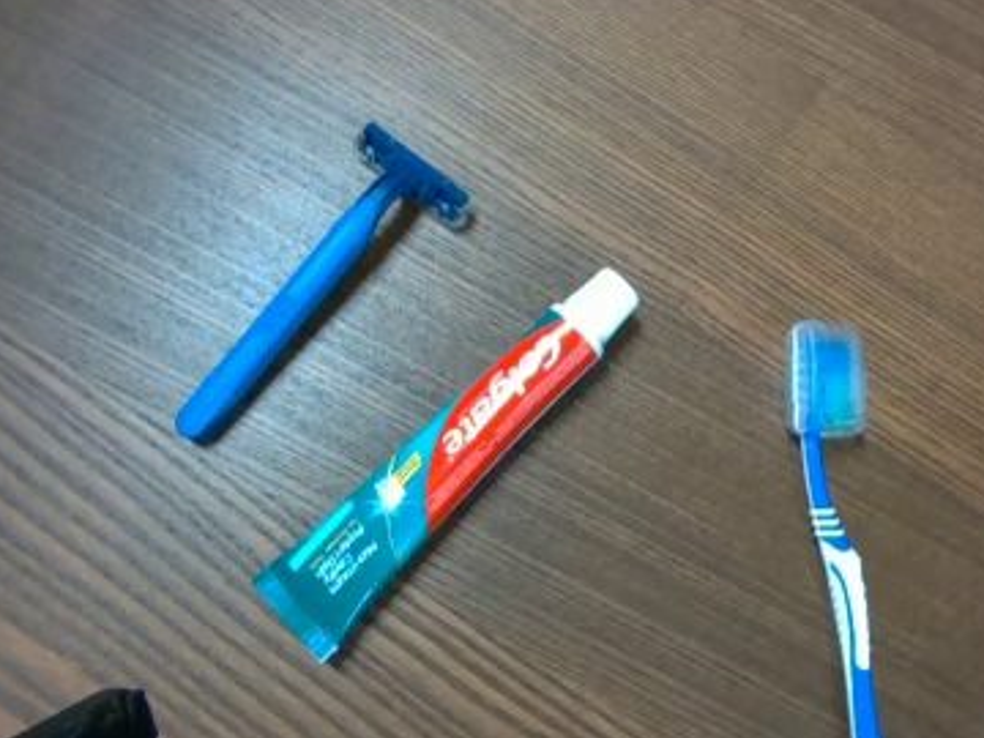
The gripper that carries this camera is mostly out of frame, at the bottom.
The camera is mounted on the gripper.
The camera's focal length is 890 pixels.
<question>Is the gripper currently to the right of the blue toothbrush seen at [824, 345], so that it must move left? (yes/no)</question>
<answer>No.</answer>
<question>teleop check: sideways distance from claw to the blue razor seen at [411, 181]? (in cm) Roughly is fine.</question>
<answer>Left by 6 centimetres.</answer>
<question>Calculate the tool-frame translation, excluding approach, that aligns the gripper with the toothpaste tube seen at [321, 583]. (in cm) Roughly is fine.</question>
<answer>Left by 8 centimetres / down by 9 centimetres.</answer>
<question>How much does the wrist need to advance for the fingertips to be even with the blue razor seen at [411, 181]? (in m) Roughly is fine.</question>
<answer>0.21 metres.</answer>
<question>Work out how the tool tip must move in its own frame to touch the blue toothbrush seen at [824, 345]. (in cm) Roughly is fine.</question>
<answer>Right by 8 centimetres / down by 3 centimetres / forward by 20 centimetres.</answer>
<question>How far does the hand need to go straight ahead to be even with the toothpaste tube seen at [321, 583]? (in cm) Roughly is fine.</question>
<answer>14 centimetres.</answer>
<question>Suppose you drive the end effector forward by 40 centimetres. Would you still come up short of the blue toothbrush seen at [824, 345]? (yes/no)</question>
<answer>No.</answer>
